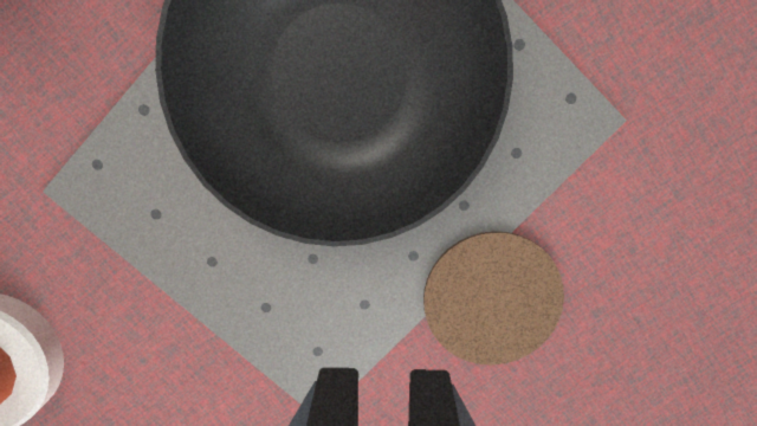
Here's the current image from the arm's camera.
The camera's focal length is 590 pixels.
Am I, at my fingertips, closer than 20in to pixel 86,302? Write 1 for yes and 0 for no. 1
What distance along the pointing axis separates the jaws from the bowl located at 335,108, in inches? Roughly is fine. 11in
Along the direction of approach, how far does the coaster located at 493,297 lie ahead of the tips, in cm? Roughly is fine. 28cm
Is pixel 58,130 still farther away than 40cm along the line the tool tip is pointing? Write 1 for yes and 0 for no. 0
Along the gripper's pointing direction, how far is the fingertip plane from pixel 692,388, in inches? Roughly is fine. 11in
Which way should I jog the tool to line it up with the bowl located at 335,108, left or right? left
